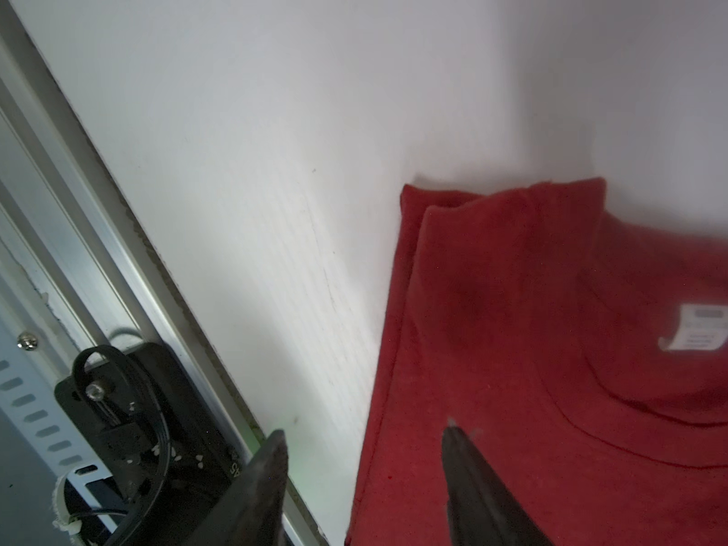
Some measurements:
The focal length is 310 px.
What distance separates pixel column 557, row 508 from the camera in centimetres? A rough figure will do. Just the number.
16

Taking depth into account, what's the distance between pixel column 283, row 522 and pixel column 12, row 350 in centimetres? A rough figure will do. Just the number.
18

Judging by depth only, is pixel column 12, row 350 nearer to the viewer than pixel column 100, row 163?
No

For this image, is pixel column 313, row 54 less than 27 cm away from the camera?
Yes

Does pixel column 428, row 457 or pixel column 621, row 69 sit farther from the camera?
pixel column 428, row 457

